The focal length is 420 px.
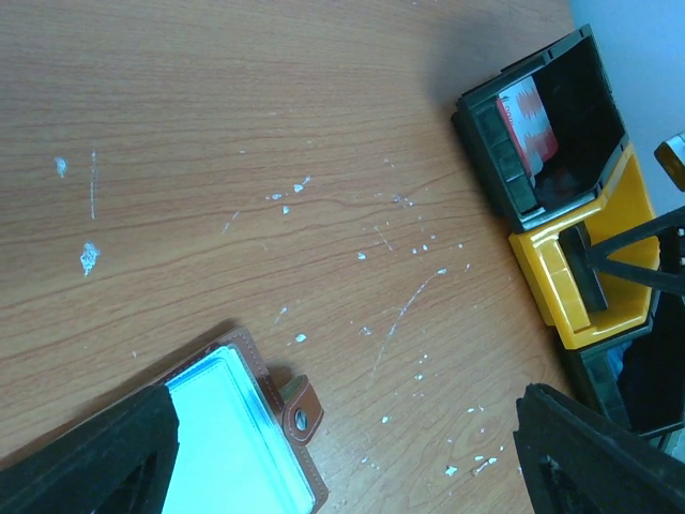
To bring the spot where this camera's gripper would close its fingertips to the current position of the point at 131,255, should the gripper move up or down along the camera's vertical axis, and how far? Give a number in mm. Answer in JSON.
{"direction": "up", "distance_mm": 36}

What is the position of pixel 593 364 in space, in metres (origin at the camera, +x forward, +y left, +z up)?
(0.375, -0.230, -0.096)

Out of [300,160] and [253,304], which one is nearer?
[253,304]

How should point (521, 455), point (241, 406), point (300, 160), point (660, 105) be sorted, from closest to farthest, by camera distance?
1. point (521, 455)
2. point (241, 406)
3. point (300, 160)
4. point (660, 105)

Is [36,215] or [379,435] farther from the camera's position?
[379,435]

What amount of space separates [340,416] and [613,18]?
0.707 meters

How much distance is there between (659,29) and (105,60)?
2.345 ft

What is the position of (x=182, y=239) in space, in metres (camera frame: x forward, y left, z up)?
(0.195, 0.073, 0.009)

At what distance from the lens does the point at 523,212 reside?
13.38 inches

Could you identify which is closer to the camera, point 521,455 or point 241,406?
point 521,455

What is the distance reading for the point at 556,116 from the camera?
0.436 meters

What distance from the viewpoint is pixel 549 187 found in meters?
0.370

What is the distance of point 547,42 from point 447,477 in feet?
1.714

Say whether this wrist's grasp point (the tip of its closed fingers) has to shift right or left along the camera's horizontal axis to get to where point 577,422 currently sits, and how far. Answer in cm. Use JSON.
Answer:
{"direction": "right", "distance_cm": 4.2}

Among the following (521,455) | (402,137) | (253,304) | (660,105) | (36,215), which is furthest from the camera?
(660,105)

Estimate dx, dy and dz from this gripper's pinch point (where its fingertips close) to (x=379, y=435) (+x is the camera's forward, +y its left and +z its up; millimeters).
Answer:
(157, -23, -72)

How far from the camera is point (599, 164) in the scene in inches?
14.24

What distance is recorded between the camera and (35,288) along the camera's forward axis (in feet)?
0.513

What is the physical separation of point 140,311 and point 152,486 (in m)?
0.103

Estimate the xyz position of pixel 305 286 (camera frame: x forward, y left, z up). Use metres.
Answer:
(0.235, 0.019, -0.016)

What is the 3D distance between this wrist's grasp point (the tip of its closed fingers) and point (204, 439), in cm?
10.7

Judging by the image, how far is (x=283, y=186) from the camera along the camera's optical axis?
0.236 m

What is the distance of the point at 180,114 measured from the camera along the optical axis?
0.204 m

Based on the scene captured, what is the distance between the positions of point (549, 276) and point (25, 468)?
370 millimetres

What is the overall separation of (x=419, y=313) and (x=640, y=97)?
56.9cm

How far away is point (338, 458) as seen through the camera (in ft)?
0.757

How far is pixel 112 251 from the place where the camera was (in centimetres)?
17.5
